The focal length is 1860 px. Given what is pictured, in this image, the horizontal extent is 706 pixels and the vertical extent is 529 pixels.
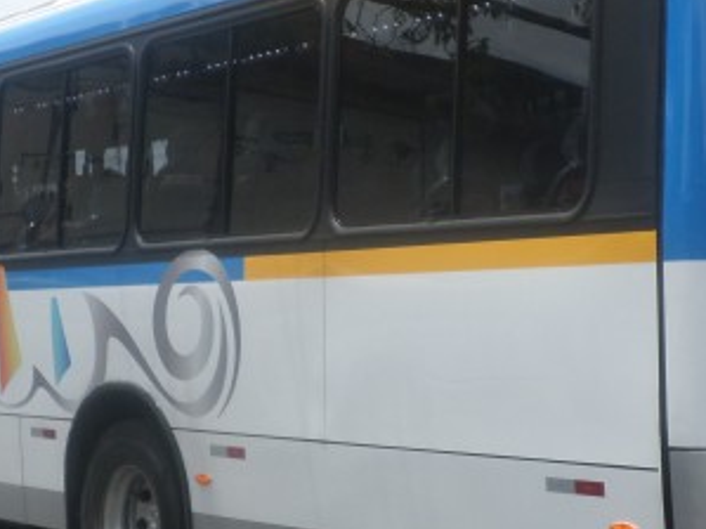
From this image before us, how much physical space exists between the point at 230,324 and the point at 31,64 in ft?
8.59

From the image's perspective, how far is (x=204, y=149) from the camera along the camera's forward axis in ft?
29.2

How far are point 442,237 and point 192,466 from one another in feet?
7.17

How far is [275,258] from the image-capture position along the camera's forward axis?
27.3 feet

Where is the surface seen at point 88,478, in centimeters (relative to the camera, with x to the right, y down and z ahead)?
(-137, 111, 974)

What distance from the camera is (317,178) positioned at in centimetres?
810

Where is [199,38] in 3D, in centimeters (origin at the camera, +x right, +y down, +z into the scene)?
(-75, -110, 903)

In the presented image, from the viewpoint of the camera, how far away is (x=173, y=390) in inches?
355

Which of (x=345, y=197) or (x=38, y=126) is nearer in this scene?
(x=345, y=197)

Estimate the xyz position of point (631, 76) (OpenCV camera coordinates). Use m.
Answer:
(0.99, -0.67, 6.56)

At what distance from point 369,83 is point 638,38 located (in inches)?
63.1

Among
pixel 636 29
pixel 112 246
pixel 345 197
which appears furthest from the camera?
pixel 112 246

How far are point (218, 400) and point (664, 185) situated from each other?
3.01 metres

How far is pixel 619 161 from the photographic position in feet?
21.6

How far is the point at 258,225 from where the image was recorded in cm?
848

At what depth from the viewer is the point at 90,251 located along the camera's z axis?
978cm

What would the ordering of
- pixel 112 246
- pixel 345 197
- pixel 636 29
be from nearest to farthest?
pixel 636 29 → pixel 345 197 → pixel 112 246

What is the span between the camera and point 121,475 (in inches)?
377

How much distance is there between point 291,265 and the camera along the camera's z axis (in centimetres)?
819

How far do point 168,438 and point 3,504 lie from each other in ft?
6.35

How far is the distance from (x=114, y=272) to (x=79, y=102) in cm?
105

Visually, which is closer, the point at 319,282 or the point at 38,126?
the point at 319,282

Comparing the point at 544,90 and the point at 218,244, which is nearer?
the point at 544,90
